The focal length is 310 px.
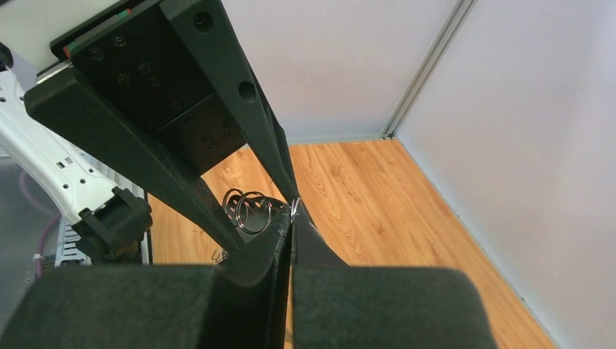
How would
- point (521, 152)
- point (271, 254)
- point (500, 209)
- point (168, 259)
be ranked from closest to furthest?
1. point (271, 254)
2. point (168, 259)
3. point (521, 152)
4. point (500, 209)

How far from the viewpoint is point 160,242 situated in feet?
1.80

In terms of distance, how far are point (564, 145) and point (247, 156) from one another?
0.66m

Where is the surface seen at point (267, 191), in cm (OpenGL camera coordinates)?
(-8.3, -4.2, -69.3)

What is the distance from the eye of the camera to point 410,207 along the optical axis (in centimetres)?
78.0

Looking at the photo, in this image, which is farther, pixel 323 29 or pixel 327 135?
pixel 327 135

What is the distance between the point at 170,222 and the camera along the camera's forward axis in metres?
0.58

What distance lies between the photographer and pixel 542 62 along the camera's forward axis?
62.5cm

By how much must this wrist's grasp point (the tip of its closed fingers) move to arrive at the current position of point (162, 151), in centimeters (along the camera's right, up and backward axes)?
(-6.3, 3.0, -0.1)

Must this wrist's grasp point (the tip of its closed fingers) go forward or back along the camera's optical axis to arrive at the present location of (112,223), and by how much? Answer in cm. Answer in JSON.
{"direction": "forward", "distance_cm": 25.2}

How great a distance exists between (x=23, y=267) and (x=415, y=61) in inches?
36.66

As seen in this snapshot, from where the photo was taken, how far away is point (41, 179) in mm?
372

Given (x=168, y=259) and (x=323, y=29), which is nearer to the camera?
(x=168, y=259)

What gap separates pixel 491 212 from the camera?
2.440 feet

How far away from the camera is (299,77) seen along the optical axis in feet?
2.47

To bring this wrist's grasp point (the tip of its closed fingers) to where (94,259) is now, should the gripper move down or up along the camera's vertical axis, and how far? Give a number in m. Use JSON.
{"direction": "down", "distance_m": 0.098}

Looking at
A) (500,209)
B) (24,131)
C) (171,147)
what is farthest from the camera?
(500,209)

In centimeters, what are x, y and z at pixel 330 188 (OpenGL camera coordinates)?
(6.0, -3.8, -75.0)

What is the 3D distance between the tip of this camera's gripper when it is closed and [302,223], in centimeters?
3.1

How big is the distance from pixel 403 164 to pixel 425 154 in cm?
7.5

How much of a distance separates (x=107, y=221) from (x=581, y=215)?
2.629 feet

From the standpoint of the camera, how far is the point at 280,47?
0.68 m

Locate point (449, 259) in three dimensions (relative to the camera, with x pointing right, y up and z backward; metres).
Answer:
(0.324, -0.196, -0.699)

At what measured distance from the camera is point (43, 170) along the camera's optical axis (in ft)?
1.20

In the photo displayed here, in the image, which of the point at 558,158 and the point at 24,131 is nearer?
the point at 24,131

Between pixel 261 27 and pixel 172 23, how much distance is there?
22.52 inches

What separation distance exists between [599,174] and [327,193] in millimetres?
514
